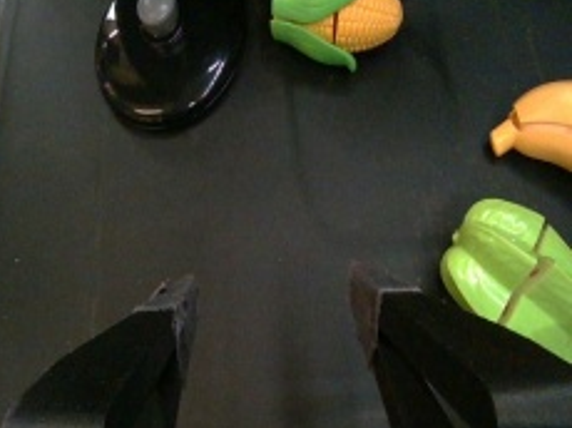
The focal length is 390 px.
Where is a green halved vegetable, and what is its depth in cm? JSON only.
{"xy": [513, 279], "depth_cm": 18.0}
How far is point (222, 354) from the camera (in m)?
0.227
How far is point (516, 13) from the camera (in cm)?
25.2
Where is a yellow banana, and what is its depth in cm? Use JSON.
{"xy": [535, 123], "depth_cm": 21.0}
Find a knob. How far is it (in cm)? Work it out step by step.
Location: (157, 6)
Edge pixels: (138, 9), (177, 9)
Apparent size = 177 - 138 = 39 px
Actual size: about 2.7 cm
Depth = focal length * actual size / apparent size = 390 * 2.7 / 39 = 27.0 cm
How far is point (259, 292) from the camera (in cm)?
23.3
